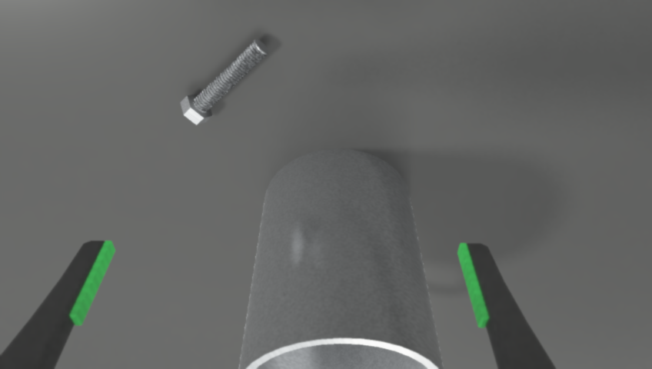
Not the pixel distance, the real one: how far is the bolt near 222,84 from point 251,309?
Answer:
About 3.8 in
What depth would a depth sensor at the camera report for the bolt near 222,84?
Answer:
About 8.2 in
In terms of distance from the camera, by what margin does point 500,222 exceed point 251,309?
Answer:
About 3.2 in
